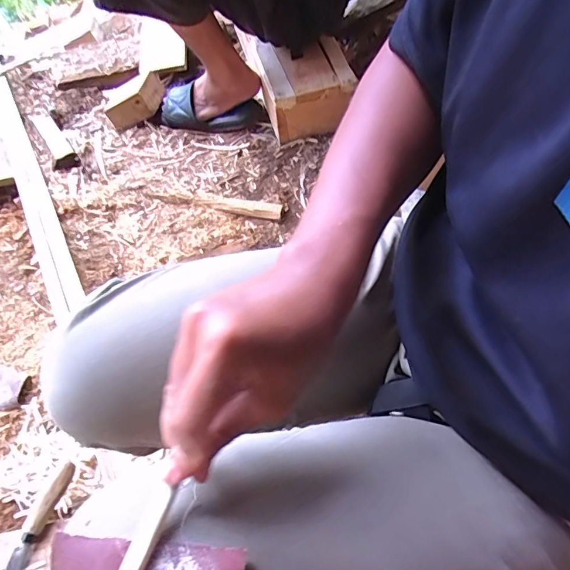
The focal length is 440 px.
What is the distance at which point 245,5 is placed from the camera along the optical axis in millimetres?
809

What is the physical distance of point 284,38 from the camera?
2.679 feet

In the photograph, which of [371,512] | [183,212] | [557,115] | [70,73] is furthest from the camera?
[70,73]

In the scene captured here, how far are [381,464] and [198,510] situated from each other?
12.2 centimetres

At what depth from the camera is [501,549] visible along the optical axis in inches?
11.03

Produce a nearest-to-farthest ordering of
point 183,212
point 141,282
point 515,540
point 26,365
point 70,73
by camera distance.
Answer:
point 515,540 < point 141,282 < point 26,365 < point 183,212 < point 70,73

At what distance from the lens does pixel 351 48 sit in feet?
3.434

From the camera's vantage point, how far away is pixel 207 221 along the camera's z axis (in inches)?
33.68

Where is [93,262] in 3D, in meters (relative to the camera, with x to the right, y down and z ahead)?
(-0.352, -0.041, 0.802)

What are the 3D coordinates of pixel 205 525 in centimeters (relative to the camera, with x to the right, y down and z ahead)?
(-4.3, 13.0, 23.4)

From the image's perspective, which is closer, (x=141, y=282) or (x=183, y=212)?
(x=141, y=282)

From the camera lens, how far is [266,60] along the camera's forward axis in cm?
90.1

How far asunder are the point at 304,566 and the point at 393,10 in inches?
40.63

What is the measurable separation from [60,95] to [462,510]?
1207 millimetres

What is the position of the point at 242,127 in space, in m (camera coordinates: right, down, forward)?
(-0.094, -0.341, 0.977)

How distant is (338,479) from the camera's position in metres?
0.274

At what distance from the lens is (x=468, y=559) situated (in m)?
0.265

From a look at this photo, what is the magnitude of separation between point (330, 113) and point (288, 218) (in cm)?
22.5

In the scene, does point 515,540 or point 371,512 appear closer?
point 371,512

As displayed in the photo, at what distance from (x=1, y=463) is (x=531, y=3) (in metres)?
0.750

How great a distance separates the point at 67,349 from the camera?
348mm

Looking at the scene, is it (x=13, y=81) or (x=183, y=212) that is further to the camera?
(x=13, y=81)

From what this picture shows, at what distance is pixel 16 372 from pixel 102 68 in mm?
810
